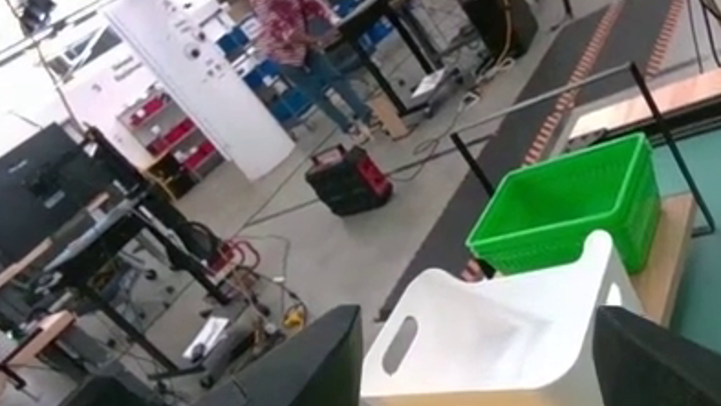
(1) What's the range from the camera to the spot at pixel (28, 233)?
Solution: 3.20 m
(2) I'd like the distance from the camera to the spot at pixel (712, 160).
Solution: 0.60 m
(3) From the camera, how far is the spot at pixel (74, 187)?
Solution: 3.35 m
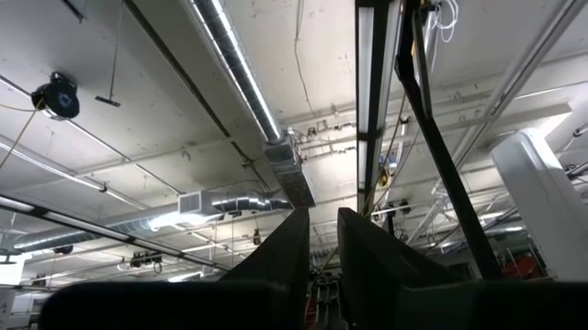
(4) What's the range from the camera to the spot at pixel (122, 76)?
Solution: 1.66 m
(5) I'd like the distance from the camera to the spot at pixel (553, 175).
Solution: 2.19 m
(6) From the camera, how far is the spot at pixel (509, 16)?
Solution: 1.59 m
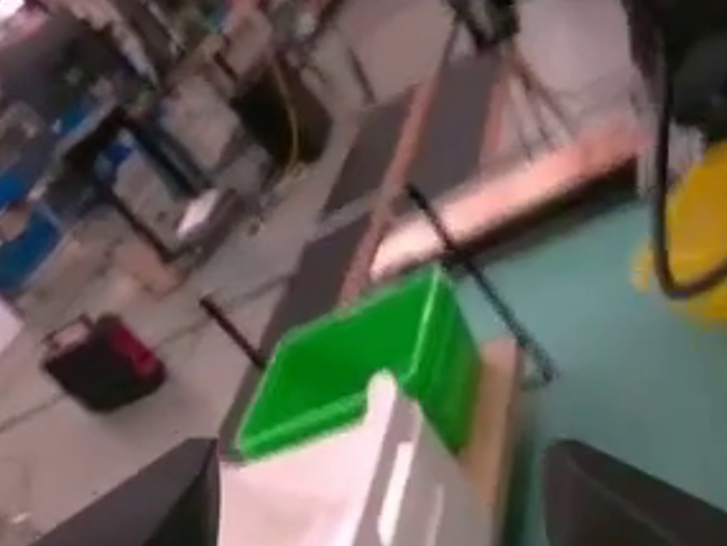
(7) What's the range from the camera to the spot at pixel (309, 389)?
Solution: 0.65 m
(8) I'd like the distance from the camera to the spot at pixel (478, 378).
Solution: 0.58 m
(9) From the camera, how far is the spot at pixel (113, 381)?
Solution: 3.64 m
